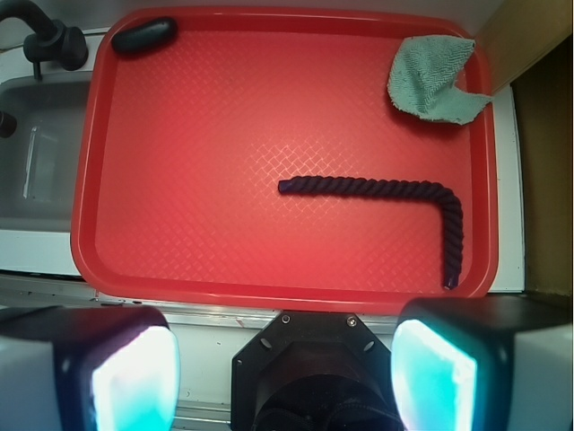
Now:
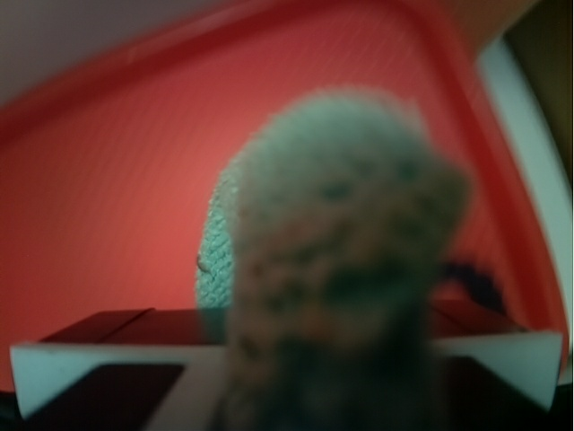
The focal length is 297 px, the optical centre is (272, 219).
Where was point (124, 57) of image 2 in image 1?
[311, 14]
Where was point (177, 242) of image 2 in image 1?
[299, 118]
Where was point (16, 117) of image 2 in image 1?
[234, 16]
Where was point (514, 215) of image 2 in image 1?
[485, 174]
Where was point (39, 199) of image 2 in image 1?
[230, 65]
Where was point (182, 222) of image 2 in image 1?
[307, 108]
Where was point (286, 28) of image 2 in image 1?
[400, 37]
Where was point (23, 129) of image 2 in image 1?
[236, 25]
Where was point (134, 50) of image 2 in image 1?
[319, 13]
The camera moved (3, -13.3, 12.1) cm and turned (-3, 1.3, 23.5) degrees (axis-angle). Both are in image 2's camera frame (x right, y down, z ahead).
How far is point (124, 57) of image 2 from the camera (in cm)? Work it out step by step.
In image 1: (311, 14)
Lens distortion: too large to triangulate
Estimated depth ~ 16.9 cm
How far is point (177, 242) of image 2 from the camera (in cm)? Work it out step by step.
In image 1: (299, 118)
Lens distortion: small
Corrected for the turn = (299, 118) rotated by (3, -1.3, -23.5) degrees = (246, 100)
Disparity in y = 100 - 242 = -142 px
Pixels from centre = 100 - 219 = -119 px
Depth = (focal length * move down - pixels from centre * move ahead) / disparity = (297 * (-13.3) - (-119) * 12.1) / (-142) = (-3950.1 - (-1439.9)) / (-142) = -2510.2 / (-142) = 17.7 cm
